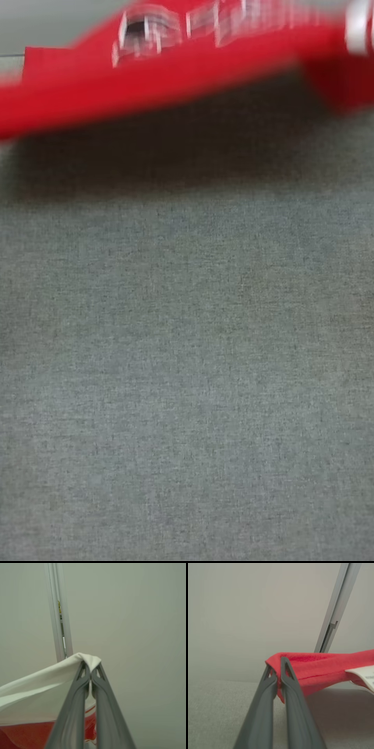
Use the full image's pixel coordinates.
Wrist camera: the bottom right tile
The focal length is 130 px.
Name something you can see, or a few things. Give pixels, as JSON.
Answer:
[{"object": "metal post", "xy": [336, 614]}]

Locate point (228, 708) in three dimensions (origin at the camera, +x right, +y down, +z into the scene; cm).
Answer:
(-11.2, 11.1, 27.2)

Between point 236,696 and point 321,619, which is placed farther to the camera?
point 321,619

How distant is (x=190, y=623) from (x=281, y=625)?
33.6 cm

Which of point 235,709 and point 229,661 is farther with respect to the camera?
point 229,661

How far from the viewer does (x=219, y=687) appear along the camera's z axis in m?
0.329

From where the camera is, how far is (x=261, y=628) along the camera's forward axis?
487 millimetres

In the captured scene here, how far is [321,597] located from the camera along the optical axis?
0.421 m

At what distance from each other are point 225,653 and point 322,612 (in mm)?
416

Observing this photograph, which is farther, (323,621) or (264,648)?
(264,648)

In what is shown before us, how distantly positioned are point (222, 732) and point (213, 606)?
0.395m

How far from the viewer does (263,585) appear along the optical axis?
397mm

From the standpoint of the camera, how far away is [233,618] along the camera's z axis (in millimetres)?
461

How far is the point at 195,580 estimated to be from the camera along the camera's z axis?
0.381 m

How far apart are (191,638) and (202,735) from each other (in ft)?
1.316

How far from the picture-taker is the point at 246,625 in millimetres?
477

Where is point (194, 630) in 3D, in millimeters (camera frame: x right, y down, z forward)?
(-327, -95, 472)

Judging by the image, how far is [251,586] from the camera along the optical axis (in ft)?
1.307
